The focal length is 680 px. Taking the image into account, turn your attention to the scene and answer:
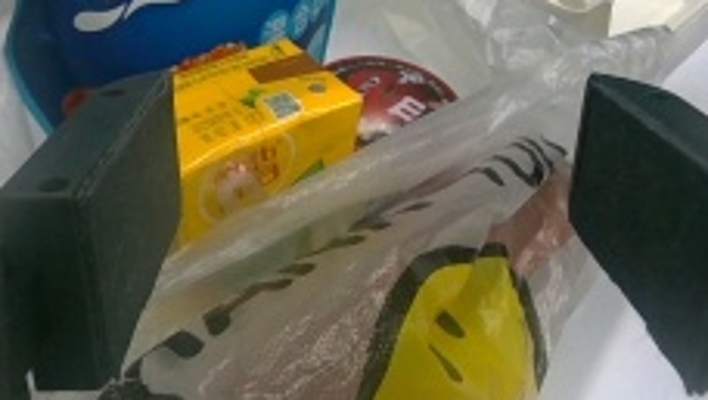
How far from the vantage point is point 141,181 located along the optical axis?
0.298 feet

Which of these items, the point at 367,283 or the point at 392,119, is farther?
the point at 392,119

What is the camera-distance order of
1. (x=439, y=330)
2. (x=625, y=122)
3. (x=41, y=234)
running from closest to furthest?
(x=41, y=234)
(x=625, y=122)
(x=439, y=330)

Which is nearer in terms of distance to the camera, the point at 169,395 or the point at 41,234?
the point at 41,234

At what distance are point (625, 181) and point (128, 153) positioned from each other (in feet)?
0.23

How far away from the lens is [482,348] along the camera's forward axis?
188mm

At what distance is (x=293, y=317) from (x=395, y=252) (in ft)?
0.11

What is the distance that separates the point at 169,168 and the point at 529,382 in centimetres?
14.6

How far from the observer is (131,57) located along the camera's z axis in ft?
0.65

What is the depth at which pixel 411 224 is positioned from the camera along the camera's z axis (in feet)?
0.61

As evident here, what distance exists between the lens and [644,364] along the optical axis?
291 mm

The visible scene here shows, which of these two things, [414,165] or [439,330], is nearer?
[439,330]

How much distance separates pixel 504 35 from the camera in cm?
26.6

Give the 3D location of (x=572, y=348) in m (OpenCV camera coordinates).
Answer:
(0.091, 0.062, 0.290)

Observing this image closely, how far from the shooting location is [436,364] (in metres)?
0.17

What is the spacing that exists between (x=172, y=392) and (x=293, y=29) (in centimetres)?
14.5

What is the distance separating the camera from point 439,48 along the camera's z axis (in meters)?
0.29

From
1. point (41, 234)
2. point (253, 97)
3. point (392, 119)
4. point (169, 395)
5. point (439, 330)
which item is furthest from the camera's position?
point (392, 119)

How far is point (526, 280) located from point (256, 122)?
95 millimetres

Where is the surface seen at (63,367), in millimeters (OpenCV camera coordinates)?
(-35, 20, 81)

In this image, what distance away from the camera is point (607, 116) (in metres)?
0.10

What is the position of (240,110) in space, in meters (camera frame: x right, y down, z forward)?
(-0.033, -0.026, 0.192)
